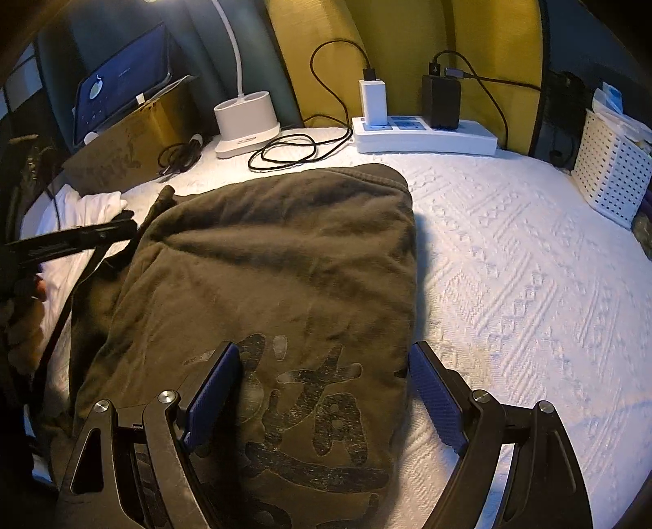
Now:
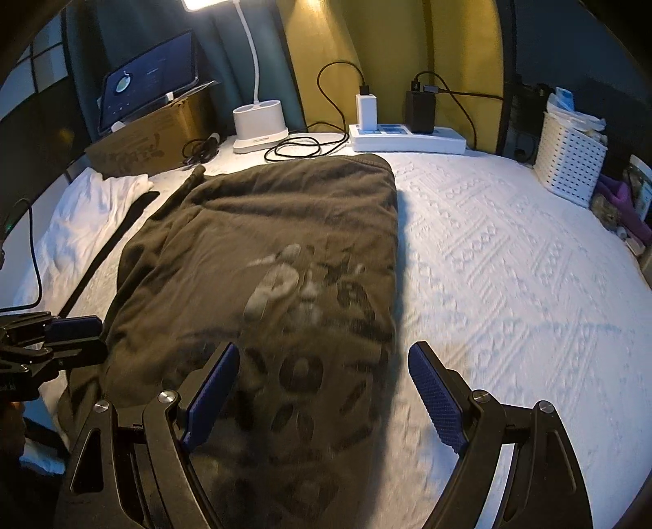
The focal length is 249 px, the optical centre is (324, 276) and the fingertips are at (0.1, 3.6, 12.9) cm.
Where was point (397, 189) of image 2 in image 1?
[416, 215]
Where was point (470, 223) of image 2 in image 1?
[511, 266]
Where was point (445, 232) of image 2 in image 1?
[479, 285]
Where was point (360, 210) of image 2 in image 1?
[362, 262]
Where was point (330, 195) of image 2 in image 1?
[320, 233]
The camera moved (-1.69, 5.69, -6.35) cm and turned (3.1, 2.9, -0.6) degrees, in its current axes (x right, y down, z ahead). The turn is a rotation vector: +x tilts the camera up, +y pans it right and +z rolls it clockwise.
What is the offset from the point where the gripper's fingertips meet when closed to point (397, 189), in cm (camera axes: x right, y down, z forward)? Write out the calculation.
Same point in image 1: (416, 215)
Lens distortion: small
Without the rotation = (416, 215) rotated by (-3.1, -2.9, 0.6) degrees = (402, 231)
Parallax in y = 231 - 189 = 42 px
Pixels from centre = 231 - 276 = -45 px
Depth = (focal length · move down - pixels from centre · move ahead) / parallax = (249 · 5.69 - (-45) · (-6.35)) / 42 = (1416.81 - 285.75) / 42 = 1131.06 / 42 = 26.9 cm
Right of the camera ≈ 8.6 cm
Down from the camera ≈ -10.1 cm
From the fingertips = (right, down, depth) - fingertips = (8.6, -10.1, 26.9) - (0.1, 3.6, 12.9) = (8.5, -13.7, 14.0) cm
Is that point where the fingertips would close? no
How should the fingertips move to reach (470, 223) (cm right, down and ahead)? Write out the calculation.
Same point in image 1: (511, 266)
Lens distortion: too large to triangulate
Estimated depth ≈ 21.5 cm
Right of the camera ≈ 14.8 cm
Down from the camera ≈ -5.4 cm
From the fingertips = (right, down, depth) - fingertips = (14.8, -5.4, 21.5) - (0.1, 3.6, 12.9) = (14.7, -9.0, 8.6) cm
Is that point where the fingertips would close? no
